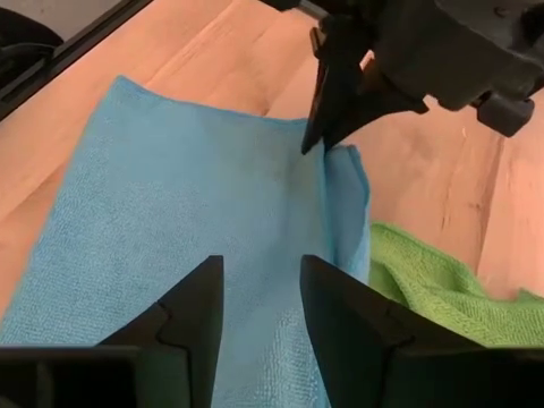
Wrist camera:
> If a printed copy of the photo were rotated by 180 degrees once, where would the towel located at (445,302) be, left or right?
Left
> If this photo were cropped to just its left half, would most of the towel located at (445,302) survive the crop?
No
